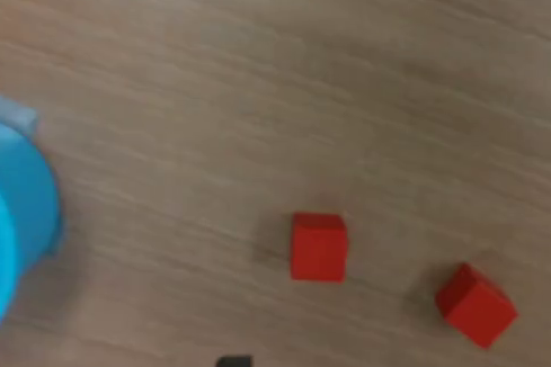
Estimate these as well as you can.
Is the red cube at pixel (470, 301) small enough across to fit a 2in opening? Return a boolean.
true

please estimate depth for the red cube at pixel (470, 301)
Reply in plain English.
Relative to the camera, the red cube at pixel (470, 301) sits at a depth of 12.8in.

